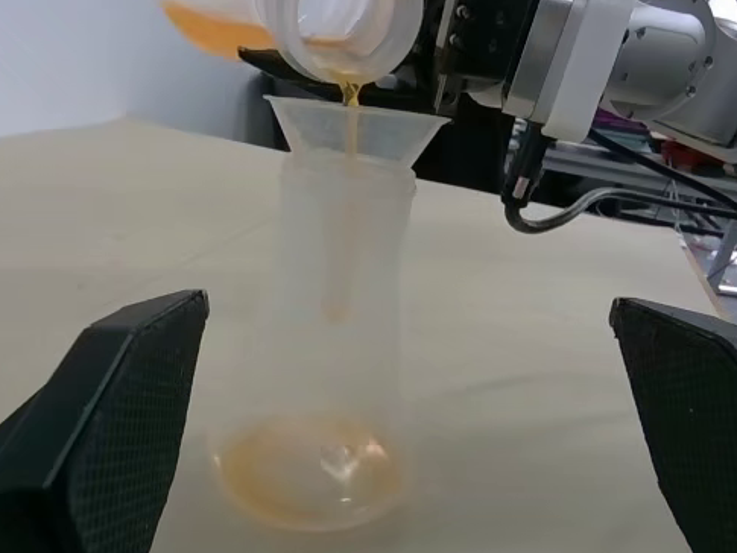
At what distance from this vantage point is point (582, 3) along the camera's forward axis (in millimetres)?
195

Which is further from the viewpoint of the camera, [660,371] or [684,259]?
[684,259]

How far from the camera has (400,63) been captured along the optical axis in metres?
0.194

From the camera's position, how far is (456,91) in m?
0.211

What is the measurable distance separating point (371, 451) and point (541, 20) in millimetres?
192

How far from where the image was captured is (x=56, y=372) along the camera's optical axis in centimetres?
6.8

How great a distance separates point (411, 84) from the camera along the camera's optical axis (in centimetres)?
21.4

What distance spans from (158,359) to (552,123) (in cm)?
17.5

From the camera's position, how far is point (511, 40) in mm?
200

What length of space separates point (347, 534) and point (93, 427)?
7.44 inches

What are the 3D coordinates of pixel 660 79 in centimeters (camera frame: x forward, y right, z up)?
(24.1, 11.9, 8.0)

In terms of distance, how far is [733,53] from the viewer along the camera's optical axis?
24.4cm

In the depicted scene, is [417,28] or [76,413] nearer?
[76,413]

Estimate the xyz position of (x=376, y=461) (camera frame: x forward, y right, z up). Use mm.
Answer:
(270, 3, -84)

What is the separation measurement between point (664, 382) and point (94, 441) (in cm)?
7.4

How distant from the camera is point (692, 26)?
0.236 meters

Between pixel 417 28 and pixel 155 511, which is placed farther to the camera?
pixel 417 28

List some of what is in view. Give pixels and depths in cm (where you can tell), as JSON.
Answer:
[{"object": "bottle", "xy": [328, 353]}, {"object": "orange liquid", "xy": [313, 473], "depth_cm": 25.7}, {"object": "funnel", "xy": [356, 122]}]
